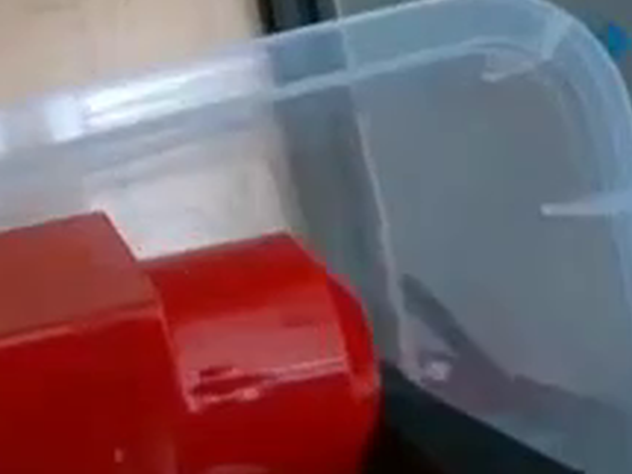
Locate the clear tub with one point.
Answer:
(533, 184)

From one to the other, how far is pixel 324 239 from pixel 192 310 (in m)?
0.26

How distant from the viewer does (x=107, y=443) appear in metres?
0.08

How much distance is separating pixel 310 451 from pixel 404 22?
0.13 meters

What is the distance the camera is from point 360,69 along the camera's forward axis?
197mm

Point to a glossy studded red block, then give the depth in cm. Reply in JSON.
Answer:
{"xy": [166, 457], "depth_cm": 8.2}

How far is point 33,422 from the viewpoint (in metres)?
0.08

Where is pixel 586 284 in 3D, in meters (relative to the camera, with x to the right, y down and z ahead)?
(0.057, 0.010, 0.226)

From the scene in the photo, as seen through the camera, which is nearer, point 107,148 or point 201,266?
point 201,266

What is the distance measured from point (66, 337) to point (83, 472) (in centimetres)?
1.2

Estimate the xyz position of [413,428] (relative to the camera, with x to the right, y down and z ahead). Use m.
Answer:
(0.009, 0.018, 0.093)

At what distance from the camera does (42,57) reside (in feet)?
1.02

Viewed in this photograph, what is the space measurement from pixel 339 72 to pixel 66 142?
0.06 meters

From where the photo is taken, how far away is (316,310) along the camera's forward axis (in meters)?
0.09

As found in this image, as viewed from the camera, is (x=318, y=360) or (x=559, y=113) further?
(x=559, y=113)

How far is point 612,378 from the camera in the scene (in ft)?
0.75

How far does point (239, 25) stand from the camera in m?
0.34

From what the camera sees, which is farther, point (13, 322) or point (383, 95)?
point (383, 95)

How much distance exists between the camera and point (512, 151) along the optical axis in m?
0.22
